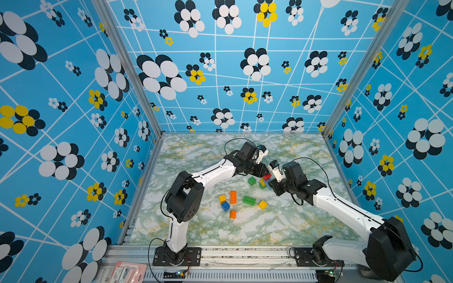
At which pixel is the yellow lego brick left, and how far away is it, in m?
(222, 198), 0.888 m
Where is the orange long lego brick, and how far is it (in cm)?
(233, 195), 92.3 cm
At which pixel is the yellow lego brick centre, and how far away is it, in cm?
(262, 205), 88.5 cm
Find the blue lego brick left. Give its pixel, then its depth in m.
(225, 206), 0.862 m
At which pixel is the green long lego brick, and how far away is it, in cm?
(246, 200), 90.1 cm
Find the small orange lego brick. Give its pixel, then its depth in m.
(233, 214), 0.849 m
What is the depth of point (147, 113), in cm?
109.7
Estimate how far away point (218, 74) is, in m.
0.95
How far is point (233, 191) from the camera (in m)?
0.94
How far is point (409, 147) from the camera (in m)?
0.68
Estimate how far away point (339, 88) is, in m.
1.00
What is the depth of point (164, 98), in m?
1.06
